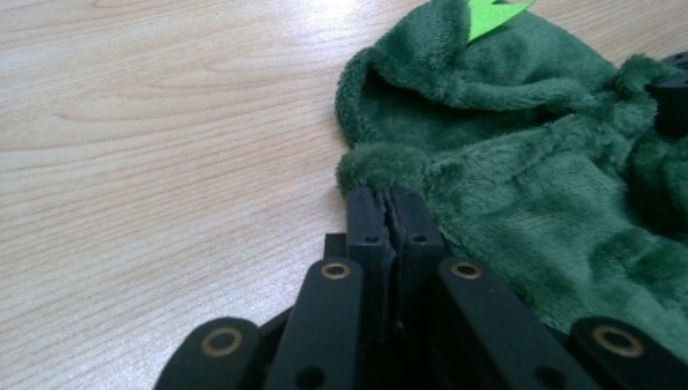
Question: How much distance separates the camera from point (289,143)?
1. 1.9 centimetres
2. 6.8 centimetres
3. 3.6 centimetres
4. 12.9 centimetres
Answer: 4. 12.9 centimetres

Question: Is it point (223,101) or point (568,317) that's closer to the camera?
1. point (568,317)
2. point (223,101)
Answer: 1. point (568,317)

Question: Looking at this photo, what's the depth of point (135,122)?
1. 12.4 centimetres
2. 6.0 centimetres
3. 2.9 centimetres
4. 1.4 centimetres
Answer: 1. 12.4 centimetres

Question: Range to point (138,163)?
1. 22.9 centimetres
2. 11.8 centimetres
Answer: 2. 11.8 centimetres

